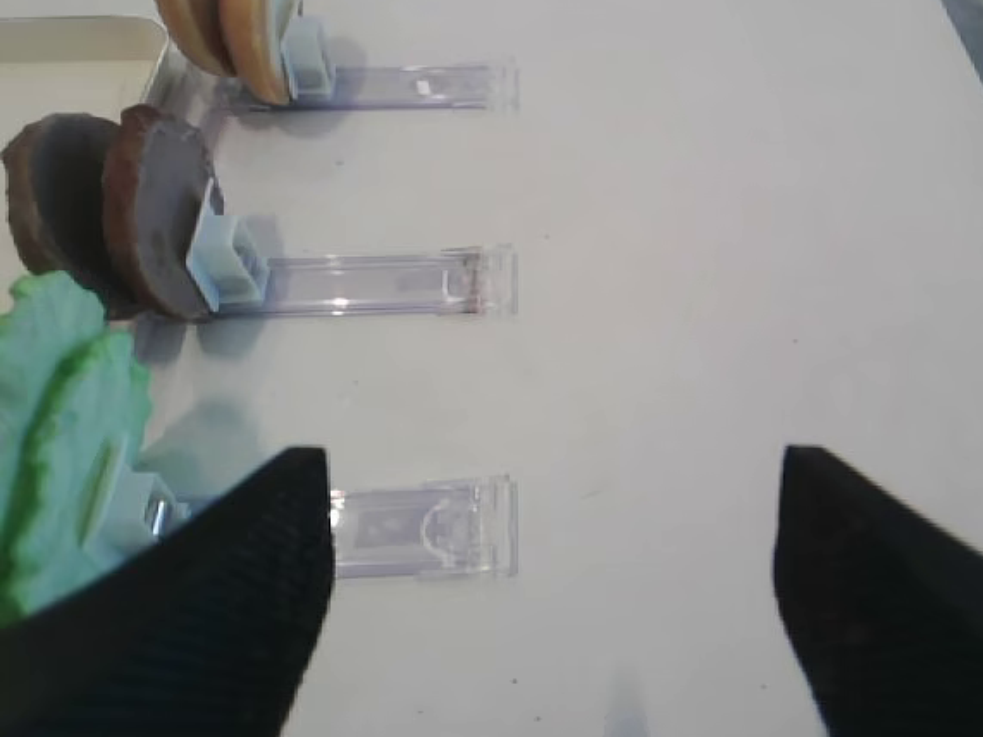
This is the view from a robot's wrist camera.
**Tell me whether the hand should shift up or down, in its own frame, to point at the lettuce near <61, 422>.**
Down.

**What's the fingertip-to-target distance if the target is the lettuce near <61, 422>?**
16.2 centimeters.

